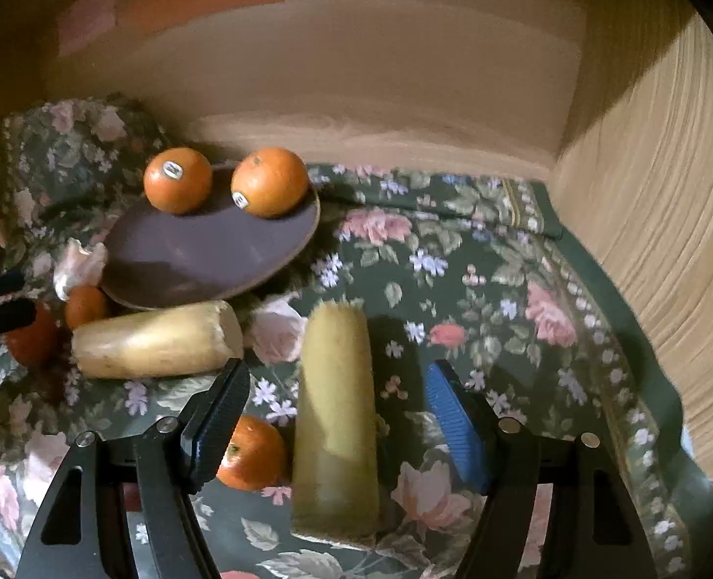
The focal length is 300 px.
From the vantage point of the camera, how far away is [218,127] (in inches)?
12.05

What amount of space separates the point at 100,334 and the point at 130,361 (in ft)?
0.09

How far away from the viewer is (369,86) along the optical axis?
26.2cm

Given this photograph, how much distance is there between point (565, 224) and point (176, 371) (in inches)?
14.11

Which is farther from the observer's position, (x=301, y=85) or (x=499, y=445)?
(x=301, y=85)

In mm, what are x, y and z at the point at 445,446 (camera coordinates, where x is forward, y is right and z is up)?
(125, 43, -74)

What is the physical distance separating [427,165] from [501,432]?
1.013 feet

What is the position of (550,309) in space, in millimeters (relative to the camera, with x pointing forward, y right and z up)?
(198, 149, -15)

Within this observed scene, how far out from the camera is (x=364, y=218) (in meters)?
0.25

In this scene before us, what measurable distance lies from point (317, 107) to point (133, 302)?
26.4 centimetres

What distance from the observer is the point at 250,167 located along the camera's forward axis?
0.693 feet

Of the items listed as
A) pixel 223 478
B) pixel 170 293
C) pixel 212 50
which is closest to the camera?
pixel 223 478

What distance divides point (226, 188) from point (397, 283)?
7.26 inches

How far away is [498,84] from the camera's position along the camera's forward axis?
23.4 cm

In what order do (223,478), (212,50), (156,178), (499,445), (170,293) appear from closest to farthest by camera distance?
1. (499,445)
2. (223,478)
3. (170,293)
4. (156,178)
5. (212,50)

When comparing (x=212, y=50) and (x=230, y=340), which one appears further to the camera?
(x=212, y=50)

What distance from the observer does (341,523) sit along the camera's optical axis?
77 mm

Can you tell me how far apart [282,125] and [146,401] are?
306mm

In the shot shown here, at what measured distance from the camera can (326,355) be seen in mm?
129

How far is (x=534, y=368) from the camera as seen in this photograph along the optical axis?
162 millimetres

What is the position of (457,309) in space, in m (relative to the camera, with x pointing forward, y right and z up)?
(0.194, 0.067, -0.013)

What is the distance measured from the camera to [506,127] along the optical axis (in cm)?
26.8

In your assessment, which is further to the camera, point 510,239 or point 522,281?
point 510,239
